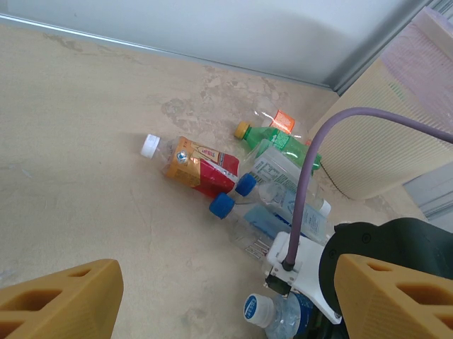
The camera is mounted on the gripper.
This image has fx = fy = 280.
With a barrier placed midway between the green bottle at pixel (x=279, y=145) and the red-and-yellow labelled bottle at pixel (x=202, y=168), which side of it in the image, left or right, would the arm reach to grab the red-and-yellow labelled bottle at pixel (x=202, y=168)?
Left.

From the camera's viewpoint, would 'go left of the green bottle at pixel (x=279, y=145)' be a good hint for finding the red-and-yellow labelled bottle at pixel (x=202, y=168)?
Yes.

